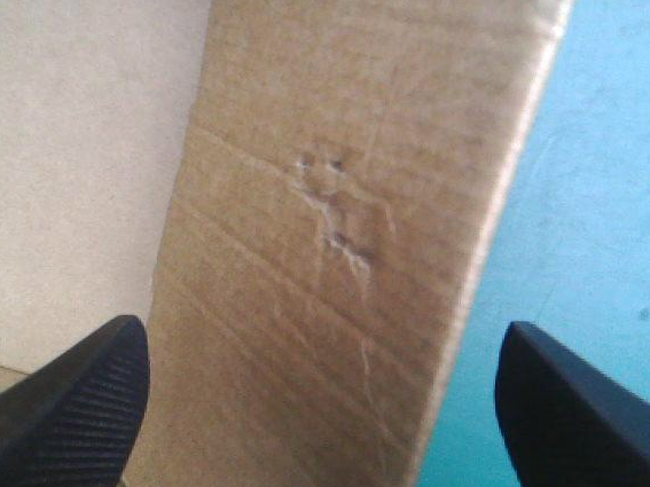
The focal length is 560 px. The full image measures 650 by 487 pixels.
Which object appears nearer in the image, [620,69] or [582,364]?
[582,364]

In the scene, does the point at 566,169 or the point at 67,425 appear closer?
the point at 67,425

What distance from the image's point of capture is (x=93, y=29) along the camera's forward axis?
0.618ft

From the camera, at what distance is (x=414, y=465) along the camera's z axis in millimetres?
101

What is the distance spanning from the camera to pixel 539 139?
0.188 metres

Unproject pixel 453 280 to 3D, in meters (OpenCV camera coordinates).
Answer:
(0.021, 0.006, 0.093)

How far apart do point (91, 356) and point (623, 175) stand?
6.67 inches

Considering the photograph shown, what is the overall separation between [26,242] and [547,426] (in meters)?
0.186

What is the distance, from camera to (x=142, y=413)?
121 millimetres

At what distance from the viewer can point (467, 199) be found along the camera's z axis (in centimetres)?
9.2

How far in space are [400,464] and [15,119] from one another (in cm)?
17.6

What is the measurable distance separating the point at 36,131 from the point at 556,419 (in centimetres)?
18.7

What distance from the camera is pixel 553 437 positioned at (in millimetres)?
100

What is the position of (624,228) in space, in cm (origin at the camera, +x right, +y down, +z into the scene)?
(10.0, -0.5, 19.2)

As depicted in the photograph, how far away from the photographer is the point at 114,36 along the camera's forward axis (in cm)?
18.8

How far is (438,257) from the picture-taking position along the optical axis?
0.096 m

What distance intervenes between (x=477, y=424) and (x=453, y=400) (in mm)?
12

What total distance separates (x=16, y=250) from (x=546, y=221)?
0.624ft

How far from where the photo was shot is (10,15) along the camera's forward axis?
19.0 cm

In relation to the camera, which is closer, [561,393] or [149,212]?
[561,393]

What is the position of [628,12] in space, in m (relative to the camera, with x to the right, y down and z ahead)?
(0.094, -0.072, 0.175)
